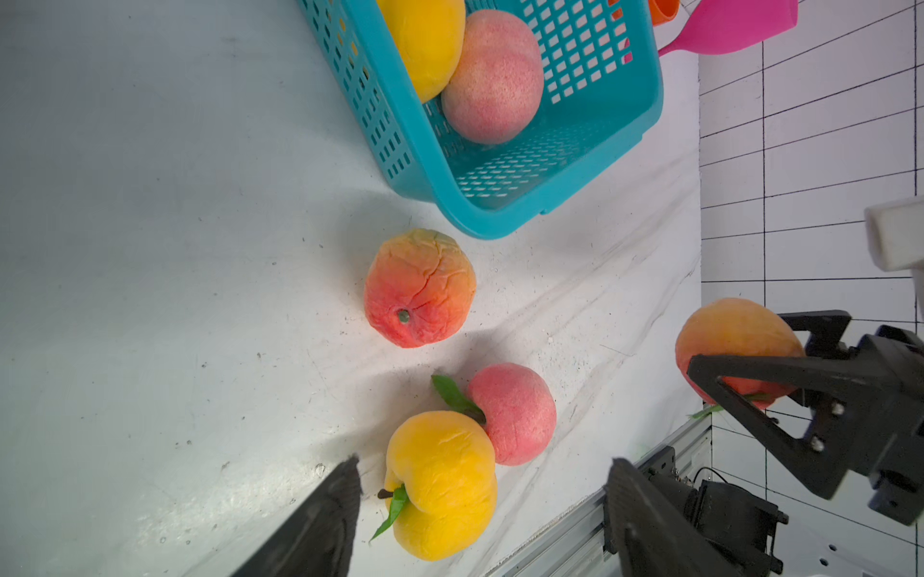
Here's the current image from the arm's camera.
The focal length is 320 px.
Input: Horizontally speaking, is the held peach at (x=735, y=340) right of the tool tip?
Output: yes
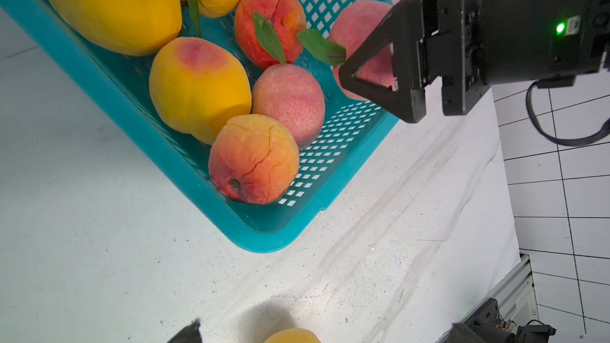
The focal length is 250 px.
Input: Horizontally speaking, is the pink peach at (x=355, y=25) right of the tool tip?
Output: yes
